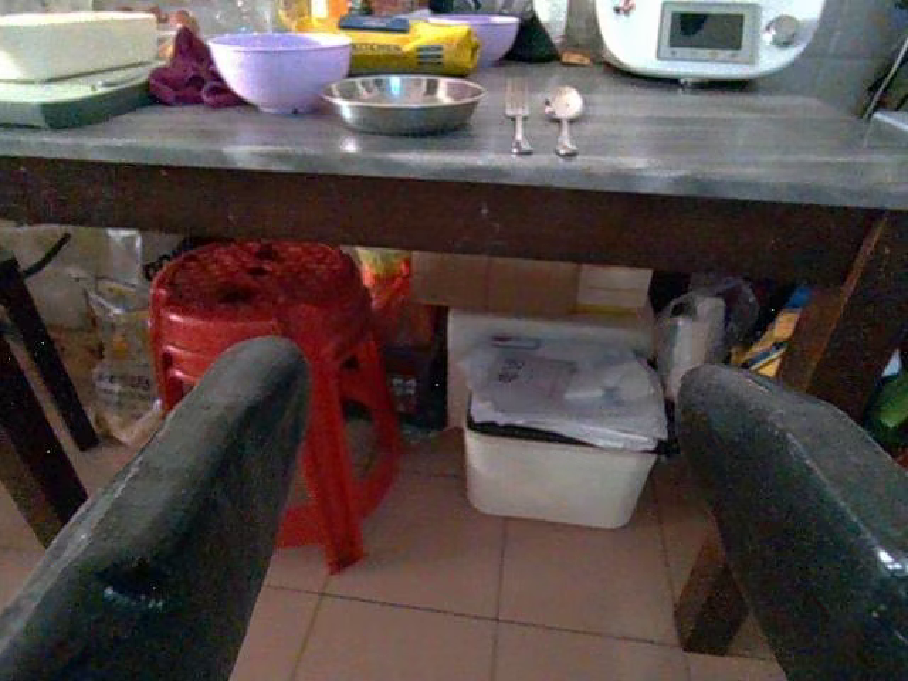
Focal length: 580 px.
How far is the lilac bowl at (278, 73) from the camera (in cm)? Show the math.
Real size ≈ 12.1 cm
Edge pixels: (220, 73), (346, 73)
Size in pixels = 346 - 220 = 126 px
Distance = focal length * real size / size in pixels = 580 * 12.1 / 126 = 55.7 cm
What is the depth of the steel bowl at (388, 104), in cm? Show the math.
Real size ≈ 12.6 cm
Edge pixels: (332, 104), (475, 104)
Size in pixels = 475 - 332 = 143 px
Distance = focal length * real size / size in pixels = 580 * 12.6 / 143 = 51.1 cm
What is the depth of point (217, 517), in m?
0.06
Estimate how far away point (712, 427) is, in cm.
9.1
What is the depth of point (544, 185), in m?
0.46
